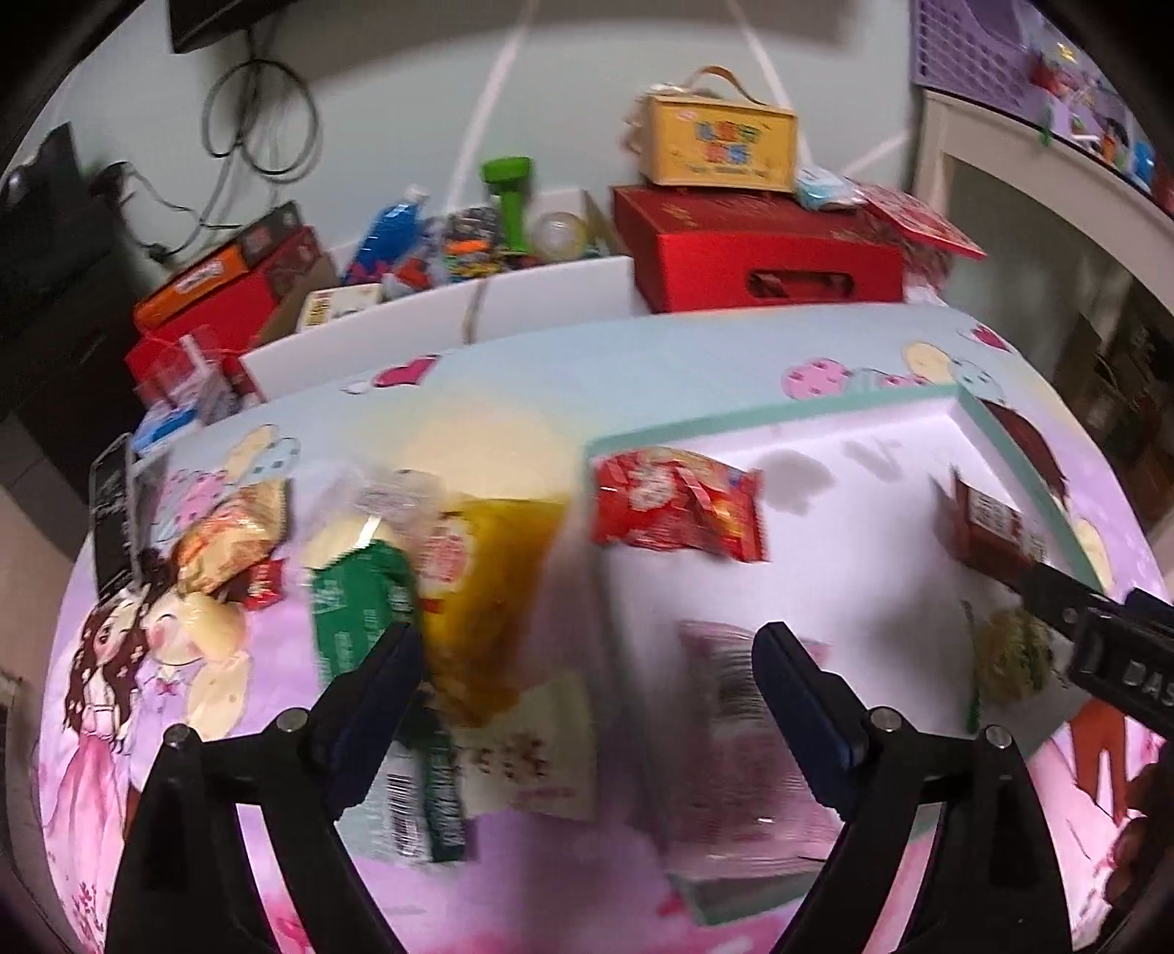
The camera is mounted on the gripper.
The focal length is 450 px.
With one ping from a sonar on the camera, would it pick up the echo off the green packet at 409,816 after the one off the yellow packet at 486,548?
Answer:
no
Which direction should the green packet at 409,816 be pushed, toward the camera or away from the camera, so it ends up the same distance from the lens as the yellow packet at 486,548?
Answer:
away from the camera
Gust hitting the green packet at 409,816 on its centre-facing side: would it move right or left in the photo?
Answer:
left
